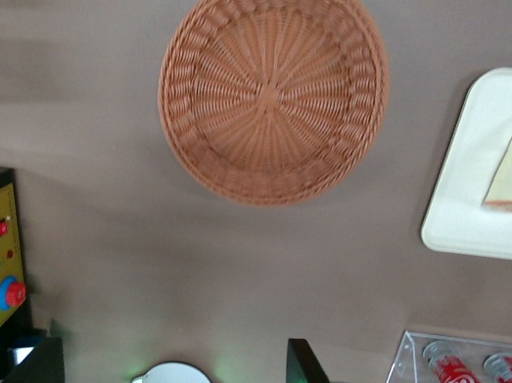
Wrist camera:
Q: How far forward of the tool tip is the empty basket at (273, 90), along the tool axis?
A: The empty basket: 0.396 metres.
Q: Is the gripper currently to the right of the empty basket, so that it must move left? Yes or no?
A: no
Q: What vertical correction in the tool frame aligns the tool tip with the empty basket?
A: It's 0.174 metres up.
